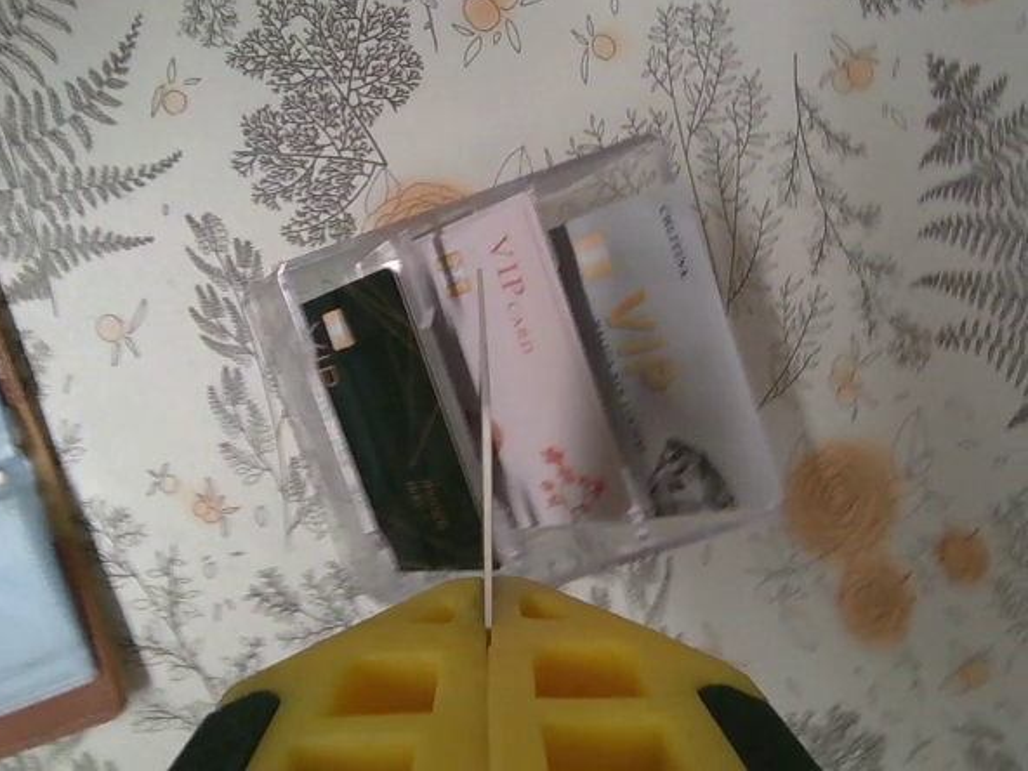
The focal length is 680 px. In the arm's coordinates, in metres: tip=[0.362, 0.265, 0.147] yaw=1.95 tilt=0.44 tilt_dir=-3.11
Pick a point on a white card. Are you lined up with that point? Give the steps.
White card: at (646, 355)
Spot straight below the gripper: (427, 475)
Error right in the image ≈ 0.057 m
Error up in the image ≈ 0.031 m
Image right, in the arm's axes = (cos(yaw), sin(yaw)) = (cos(1.95), sin(1.95)) = (-0.370, 0.929)
Image up, in the arm's axes = (-sin(yaw), cos(yaw)) = (-0.929, -0.370)
Move = error right × image right + error up × image up = 0.057 × (-0.370, 0.929) + 0.031 × (-0.929, -0.370) = (-0.050, 0.041) m
Goal = tip + move = (0.362, 0.265) + (-0.050, 0.041) = (0.312, 0.306) m
Length of the move = √((-0.050)² + 0.041²) = 0.065 m
Lined up (within 0.02 m)? 0.065 ≥ 0.02, so no
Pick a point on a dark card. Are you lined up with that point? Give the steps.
Dark card: at (377, 433)
Spot straight below the gripper: (427, 475)
Error right in the image ≈ -0.013 m
Error up in the image ≈ 0.011 m
Image right, in the arm's axes = (cos(yaw), sin(yaw)) = (cos(1.95), sin(1.95)) = (-0.370, 0.929)
Image up, in the arm's axes = (-sin(yaw), cos(yaw)) = (-0.929, -0.370)
Move = error right × image right + error up × image up = -0.013 × (-0.370, 0.929) + 0.011 × (-0.929, -0.370) = (-0.005, -0.016) m
Goal = tip + move = (0.362, 0.265) + (-0.005, -0.016) = (0.357, 0.249) m
Length of the move = √((-0.005)² + (-0.016)²) = 0.017 m
Lined up (within 0.02 m)? 0.017 < 0.02, so yes
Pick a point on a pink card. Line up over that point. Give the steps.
Pink card: at (525, 355)
Spot straight below the gripper: (427, 475)
Error right in the image ≈ 0.026 m
Error up in the image ≈ 0.032 m
Image right, in the arm's axes = (cos(yaw), sin(yaw)) = (cos(1.95), sin(1.95)) = (-0.370, 0.929)
Image up, in the arm's axes = (-sin(yaw), cos(yaw)) = (-0.929, -0.370)
Move = error right × image right + error up × image up = 0.026 × (-0.370, 0.929) + 0.032 × (-0.929, -0.370) = (-0.039, 0.012) m
Goal = tip + move = (0.362, 0.265) + (-0.039, 0.012) = (0.323, 0.277) m
Length of the move = √((-0.039)² + 0.012²) = 0.041 m
Lined up before the move (within 0.02 m)? 0.041 ≥ 0.02, so no
